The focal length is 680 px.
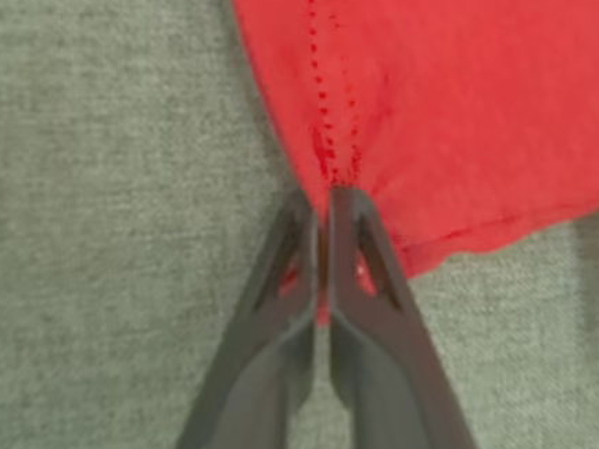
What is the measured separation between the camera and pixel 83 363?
9.0 cm

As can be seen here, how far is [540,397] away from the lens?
11.1cm

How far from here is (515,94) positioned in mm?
102

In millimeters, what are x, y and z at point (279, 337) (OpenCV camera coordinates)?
(-2, 12, 74)

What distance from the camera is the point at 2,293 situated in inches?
3.39

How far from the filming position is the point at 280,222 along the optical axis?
0.090 metres

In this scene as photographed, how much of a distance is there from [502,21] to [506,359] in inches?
2.08

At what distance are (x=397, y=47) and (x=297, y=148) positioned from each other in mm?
22

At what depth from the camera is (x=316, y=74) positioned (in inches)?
3.67

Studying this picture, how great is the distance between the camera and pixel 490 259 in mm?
105

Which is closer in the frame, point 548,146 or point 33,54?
point 33,54

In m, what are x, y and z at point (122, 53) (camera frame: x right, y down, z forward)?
(-0.023, -0.022, 0.086)

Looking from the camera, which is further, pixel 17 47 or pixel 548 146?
pixel 548 146

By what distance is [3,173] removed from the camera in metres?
0.084

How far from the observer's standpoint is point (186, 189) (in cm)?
9.0

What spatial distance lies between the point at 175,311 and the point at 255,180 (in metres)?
0.020

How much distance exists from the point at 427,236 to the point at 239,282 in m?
0.029

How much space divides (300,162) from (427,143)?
20mm

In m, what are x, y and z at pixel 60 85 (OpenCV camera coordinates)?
(-0.030, -0.018, 0.084)

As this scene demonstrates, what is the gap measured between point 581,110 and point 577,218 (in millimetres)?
17
